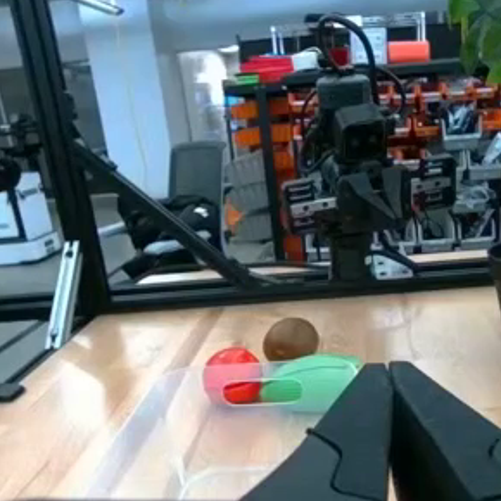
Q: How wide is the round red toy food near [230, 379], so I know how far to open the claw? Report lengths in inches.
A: Approx. 1.9 inches.
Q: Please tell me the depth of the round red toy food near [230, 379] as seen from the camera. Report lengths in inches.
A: Approx. 19.0 inches.
